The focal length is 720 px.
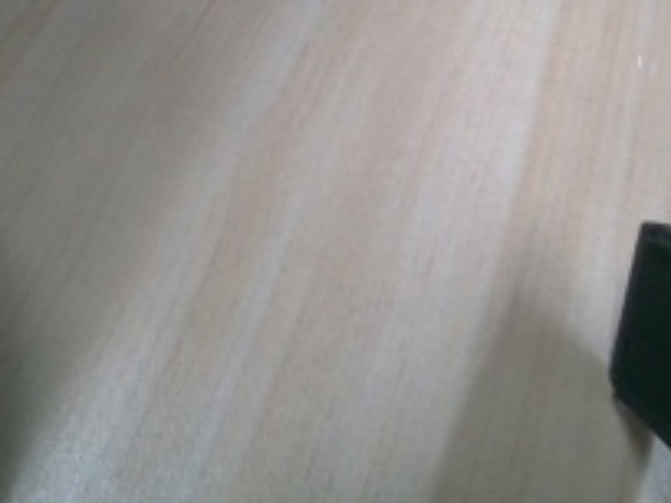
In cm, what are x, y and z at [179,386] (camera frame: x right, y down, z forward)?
(-2.2, 1.9, 9.8)

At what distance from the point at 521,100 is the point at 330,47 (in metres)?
0.033

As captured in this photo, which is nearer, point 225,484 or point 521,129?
point 225,484

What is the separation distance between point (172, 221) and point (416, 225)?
3.7cm

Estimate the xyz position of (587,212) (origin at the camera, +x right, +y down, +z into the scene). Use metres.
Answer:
(0.038, -0.006, 0.121)

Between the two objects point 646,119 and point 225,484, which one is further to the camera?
point 646,119

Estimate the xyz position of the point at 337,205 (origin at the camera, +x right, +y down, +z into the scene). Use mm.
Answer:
(0, -7, 113)

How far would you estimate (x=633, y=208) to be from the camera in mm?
122

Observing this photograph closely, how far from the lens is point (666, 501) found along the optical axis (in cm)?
10.4

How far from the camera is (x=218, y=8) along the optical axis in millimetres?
125

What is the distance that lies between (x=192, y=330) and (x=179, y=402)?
1.0 cm

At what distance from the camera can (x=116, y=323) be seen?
0.099m

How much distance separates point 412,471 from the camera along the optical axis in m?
0.099

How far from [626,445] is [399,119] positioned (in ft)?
0.188

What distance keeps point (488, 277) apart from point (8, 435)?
0.072 m

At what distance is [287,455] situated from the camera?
0.318 ft

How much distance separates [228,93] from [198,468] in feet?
0.197

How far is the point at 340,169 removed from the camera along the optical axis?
11.6cm

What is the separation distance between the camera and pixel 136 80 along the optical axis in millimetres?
116

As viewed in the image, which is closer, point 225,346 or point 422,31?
point 225,346

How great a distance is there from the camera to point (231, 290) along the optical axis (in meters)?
0.104
